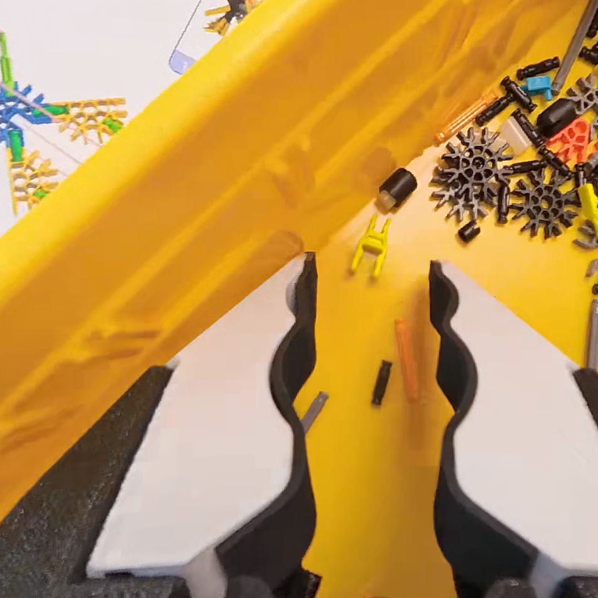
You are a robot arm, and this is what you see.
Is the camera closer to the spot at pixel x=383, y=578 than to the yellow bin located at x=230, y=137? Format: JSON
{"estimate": false}
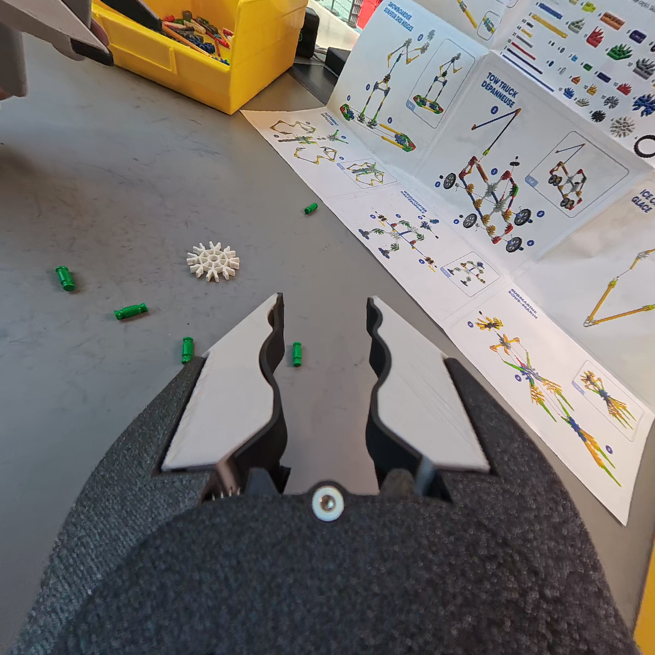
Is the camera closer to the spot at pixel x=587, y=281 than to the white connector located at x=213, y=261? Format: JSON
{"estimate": false}
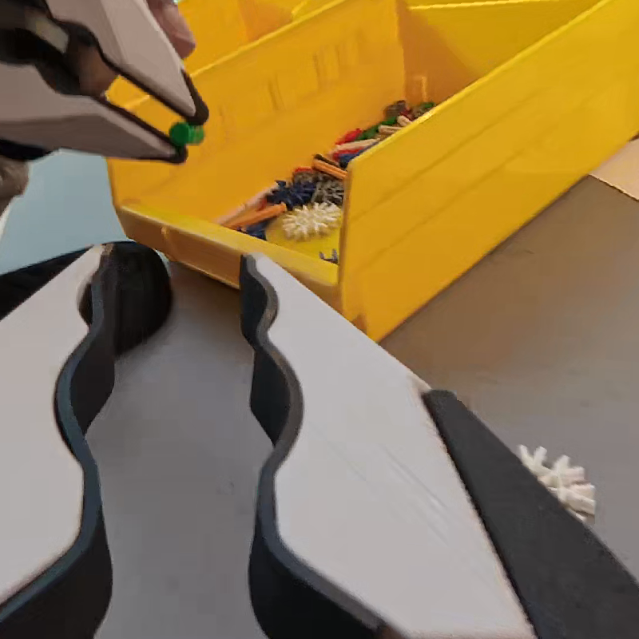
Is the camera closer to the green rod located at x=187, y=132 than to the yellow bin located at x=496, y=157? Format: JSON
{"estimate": true}
